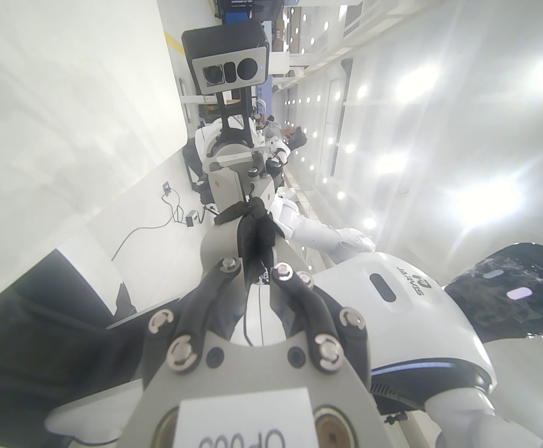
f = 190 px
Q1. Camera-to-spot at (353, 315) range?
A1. 0.073 metres

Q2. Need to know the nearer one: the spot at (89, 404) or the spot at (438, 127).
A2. the spot at (89, 404)

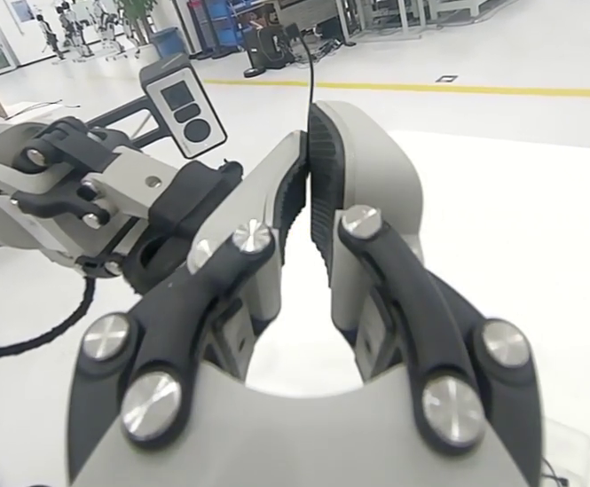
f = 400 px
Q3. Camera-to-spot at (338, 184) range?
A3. 0.101 metres

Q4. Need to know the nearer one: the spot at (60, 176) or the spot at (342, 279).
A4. the spot at (342, 279)

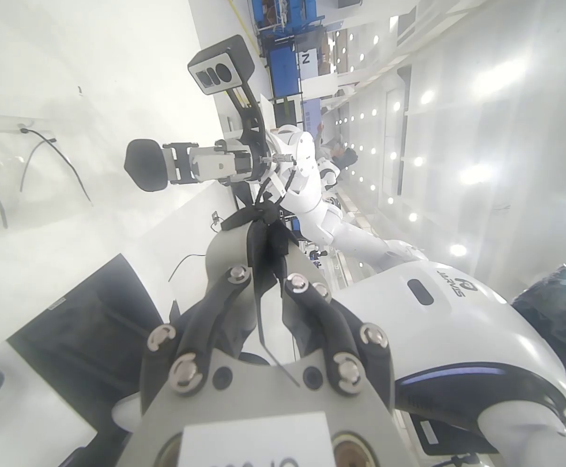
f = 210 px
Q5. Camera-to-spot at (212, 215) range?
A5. 1.980 metres

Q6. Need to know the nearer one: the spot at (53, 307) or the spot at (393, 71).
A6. the spot at (53, 307)

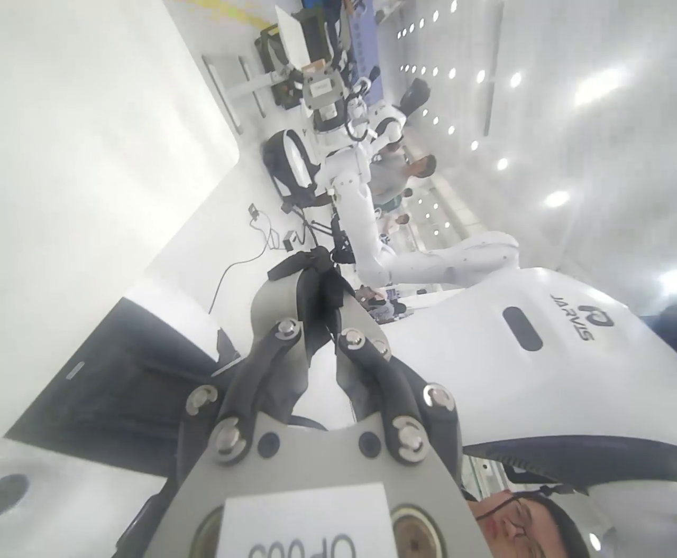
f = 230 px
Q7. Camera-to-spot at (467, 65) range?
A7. 4.896 metres

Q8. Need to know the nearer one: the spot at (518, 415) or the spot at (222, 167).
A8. the spot at (518, 415)

